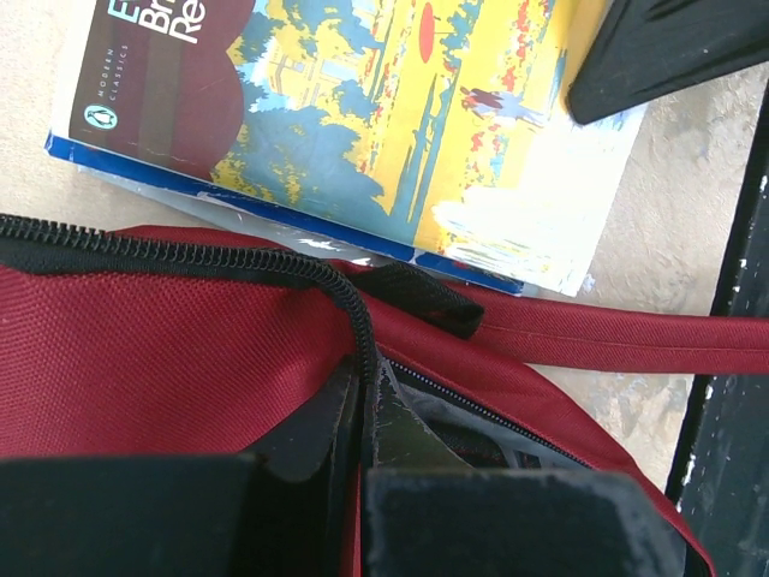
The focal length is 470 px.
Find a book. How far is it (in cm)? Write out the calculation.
Position in the image: (401, 129)
Endpoints: (49, 147), (631, 147)
Size in the image = 631 - 49 = 582 px
Actual size ≈ 21.5 cm
Depth = focal length · actual size / size in the image = 470 · 21.5 / 582 = 17.4 cm
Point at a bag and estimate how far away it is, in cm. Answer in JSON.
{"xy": [153, 341], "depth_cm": 14.4}
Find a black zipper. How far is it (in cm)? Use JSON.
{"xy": [449, 396], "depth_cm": 17.4}
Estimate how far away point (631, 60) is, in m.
0.144
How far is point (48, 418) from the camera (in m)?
0.153
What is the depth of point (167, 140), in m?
0.160
